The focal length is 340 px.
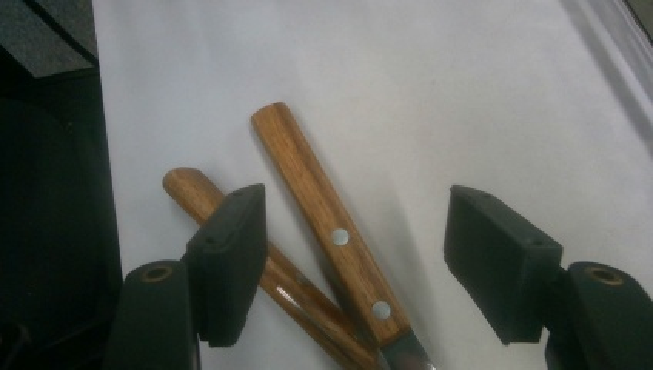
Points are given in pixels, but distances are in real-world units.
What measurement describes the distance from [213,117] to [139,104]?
34mm

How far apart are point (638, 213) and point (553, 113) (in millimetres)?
51

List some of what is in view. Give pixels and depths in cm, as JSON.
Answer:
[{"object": "riveted knife handle", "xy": [324, 232], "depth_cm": 11.8}]

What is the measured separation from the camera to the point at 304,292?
0.373ft

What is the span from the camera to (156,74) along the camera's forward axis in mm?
151

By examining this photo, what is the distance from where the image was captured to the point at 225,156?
0.460ft

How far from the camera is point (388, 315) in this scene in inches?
4.26

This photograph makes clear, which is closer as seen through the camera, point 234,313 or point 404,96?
point 234,313

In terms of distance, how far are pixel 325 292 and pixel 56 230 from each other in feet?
0.497

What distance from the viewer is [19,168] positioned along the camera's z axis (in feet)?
0.619

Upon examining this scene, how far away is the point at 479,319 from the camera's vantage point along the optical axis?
12.3 cm

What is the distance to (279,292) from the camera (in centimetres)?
11.2

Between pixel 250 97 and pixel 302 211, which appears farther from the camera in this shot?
pixel 250 97

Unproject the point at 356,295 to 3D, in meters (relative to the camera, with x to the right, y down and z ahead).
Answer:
(0.010, 0.036, 0.111)

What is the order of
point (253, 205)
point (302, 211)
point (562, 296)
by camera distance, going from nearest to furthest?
point (562, 296), point (253, 205), point (302, 211)

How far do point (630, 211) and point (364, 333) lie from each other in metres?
0.118

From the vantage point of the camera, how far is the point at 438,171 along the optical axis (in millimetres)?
138

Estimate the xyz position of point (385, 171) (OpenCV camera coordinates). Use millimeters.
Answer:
(25, -5, 138)
